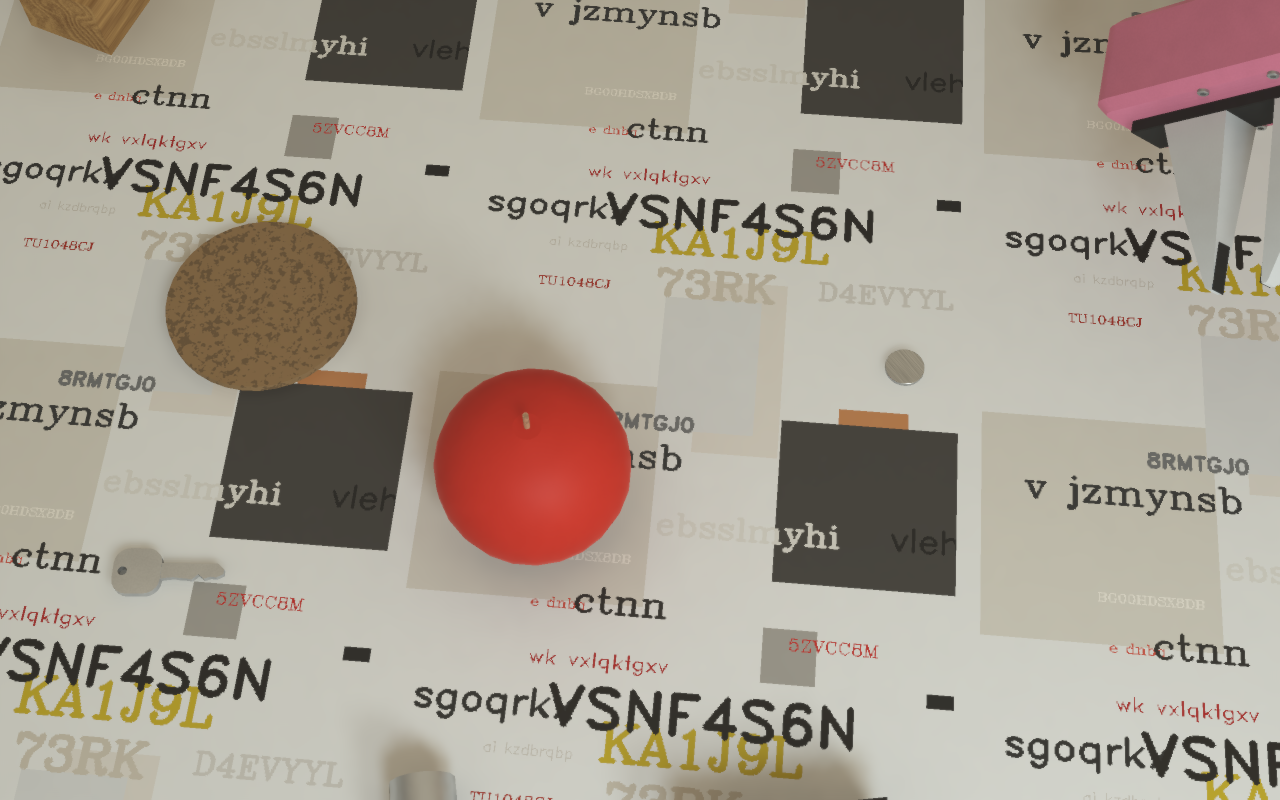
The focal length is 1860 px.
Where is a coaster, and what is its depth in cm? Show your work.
Position in the image: (261, 306)
Edges: (169, 332), (353, 280)
Size in pixels = sqrt((353 - 169)^2 + (332 - 280)^2) = 191 px
Physical size: about 8.7 cm
Distance from the camera = focal length * physical size / size in pixels = 1860 * 8.7 / 191 = 84.7 cm
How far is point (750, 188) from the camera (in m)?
0.897
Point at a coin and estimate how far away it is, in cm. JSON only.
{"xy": [904, 367], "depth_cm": 85.0}
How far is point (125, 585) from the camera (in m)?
0.803
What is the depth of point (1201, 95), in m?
0.767
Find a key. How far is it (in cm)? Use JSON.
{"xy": [154, 572], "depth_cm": 80.6}
